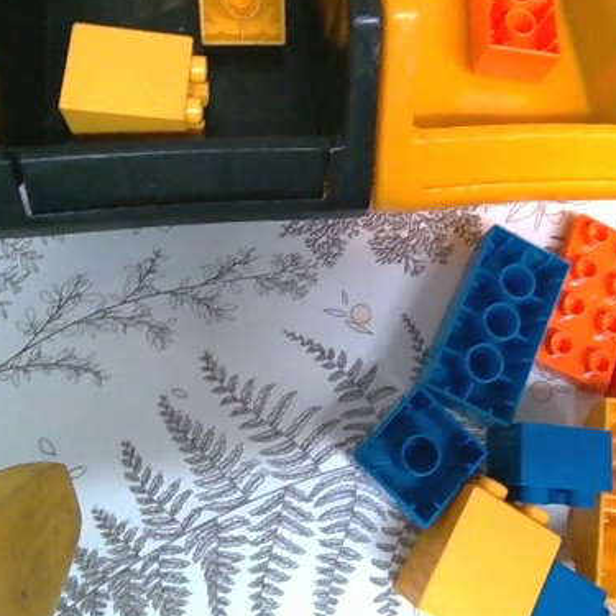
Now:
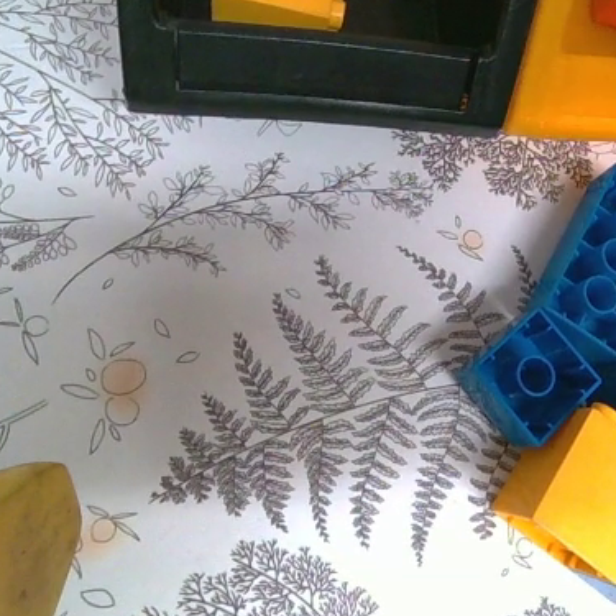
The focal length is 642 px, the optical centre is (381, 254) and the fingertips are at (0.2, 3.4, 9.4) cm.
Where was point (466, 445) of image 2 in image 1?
[365, 525]
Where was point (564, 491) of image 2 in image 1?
[448, 576]
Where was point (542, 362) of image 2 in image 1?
[427, 440]
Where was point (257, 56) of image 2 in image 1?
[106, 173]
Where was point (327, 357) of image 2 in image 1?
[218, 454]
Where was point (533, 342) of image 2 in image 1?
[416, 420]
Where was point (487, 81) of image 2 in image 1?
[342, 167]
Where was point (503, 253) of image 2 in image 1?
[393, 324]
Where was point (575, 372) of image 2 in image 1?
[462, 445]
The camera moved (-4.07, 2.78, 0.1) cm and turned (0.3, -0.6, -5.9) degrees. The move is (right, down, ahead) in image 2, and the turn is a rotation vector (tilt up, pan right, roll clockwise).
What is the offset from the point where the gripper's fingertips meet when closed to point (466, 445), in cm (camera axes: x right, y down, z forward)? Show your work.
In image 1: (365, 525)
Lens distortion: small
With the camera's turn undone = (365, 525) rotated by (-0.3, 0.6, 5.9) degrees = (344, 526)
Disparity in x = 344 - 466 = -122 px
Pixels from centre = 344 - 381 = -37 px
Depth = (focal length * move right - pixels from centre * move ahead) / disparity = (642 * (-4.07) - (-37) * 0.1) / (-122) = (-2612.94 - (-3.7)) / (-122) = -2609.24 / (-122) = 21.4 cm
Right of the camera = (x - centre x) * depth / focal length = (466 - 381) * 21.4 / 642 = 2.8 cm
Down from the camera = (y - centre y) * depth / focal length = (445 - 254) * 21.4 / 642 = 6.4 cm
Offset = (right, down, depth) - fingertips = (2.8, 6.4, 21.4) - (0.2, 3.4, 9.4) = (2.6, 3.0, 12.0) cm
Would the fingertips close on that exact spot? no
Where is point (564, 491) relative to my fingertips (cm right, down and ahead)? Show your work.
In image 1: (448, 576)
Lens distortion: small
With the camera's turn undone = (448, 576) rotated by (-0.3, 0.6, 5.9) degrees = (421, 586)
Disparity in x = 421 - 564 = -143 px
Pixels from centre = 421 - 381 = 40 px
Depth = (focal length * move right - pixels from centre * move ahead) / disparity = (642 * (-4.07) - 40 * 0.1) / (-143) = (-2612.94 - 4) / (-143) = -2616.94 / (-143) = 18.3 cm
Right of the camera = (x - centre x) * depth / focal length = (564 - 381) * 18.3 / 642 = 5.2 cm
Down from the camera = (y - centre y) * depth / focal length = (491 - 254) * 18.3 / 642 = 6.8 cm
Offset = (right, down, depth) - fingertips = (5.2, 6.8, 18.3) - (0.2, 3.4, 9.4) = (5.0, 3.4, 8.9) cm
Would the fingertips close on that exact spot? no
